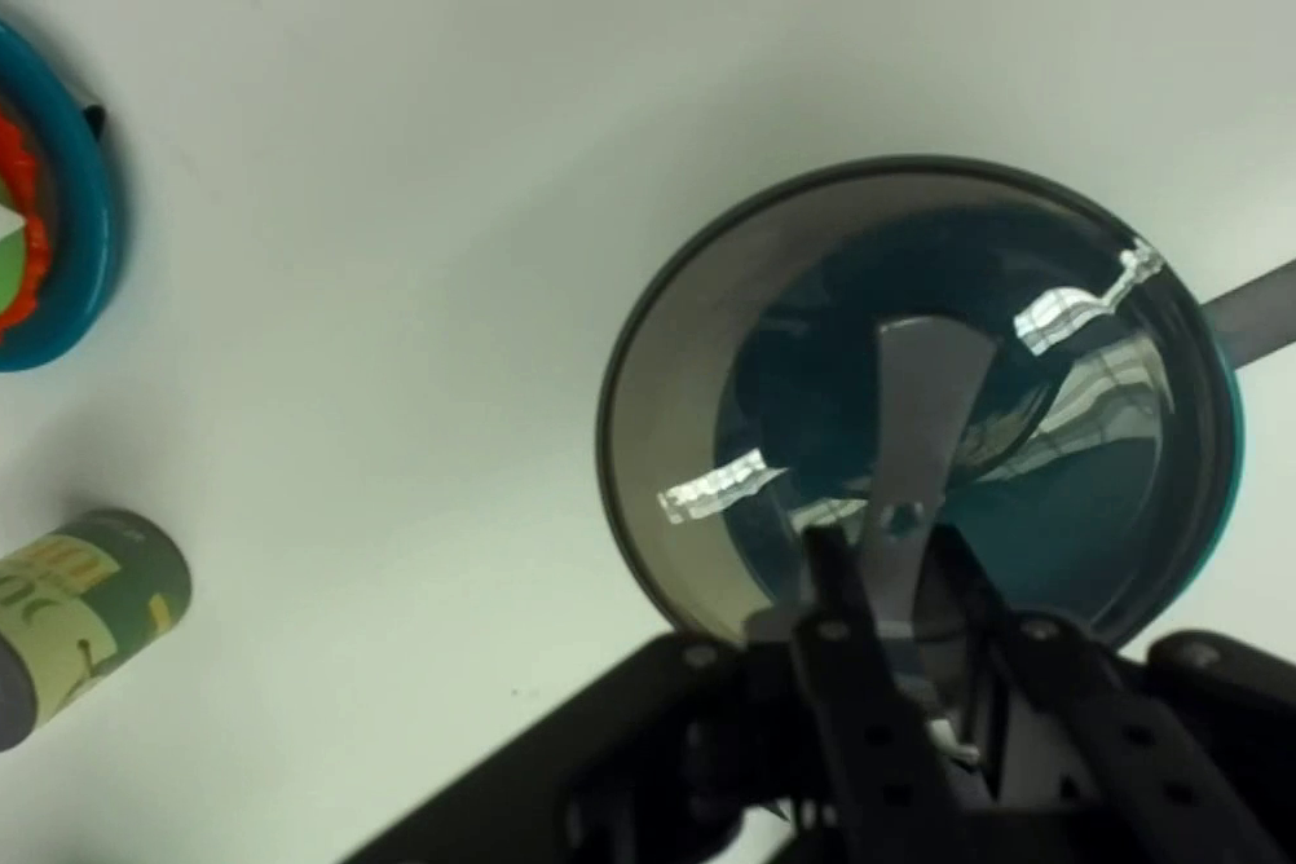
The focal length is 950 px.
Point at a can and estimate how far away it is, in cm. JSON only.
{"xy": [49, 622], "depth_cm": 24.3}
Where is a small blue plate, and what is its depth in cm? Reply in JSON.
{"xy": [93, 265], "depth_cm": 24.7}
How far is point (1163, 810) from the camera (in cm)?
8.6
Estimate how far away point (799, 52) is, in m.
0.21
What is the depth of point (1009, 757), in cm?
12.1
